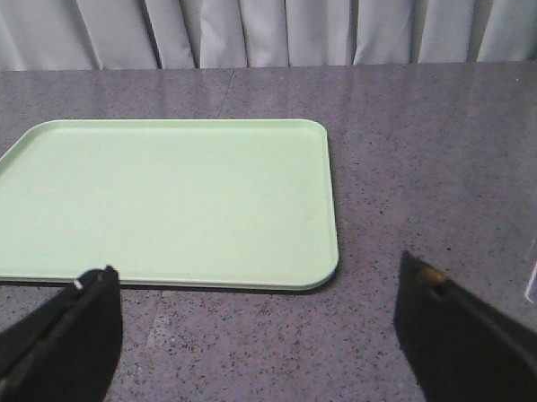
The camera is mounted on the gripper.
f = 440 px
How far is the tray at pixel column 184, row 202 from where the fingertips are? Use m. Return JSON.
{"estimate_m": 0.329}
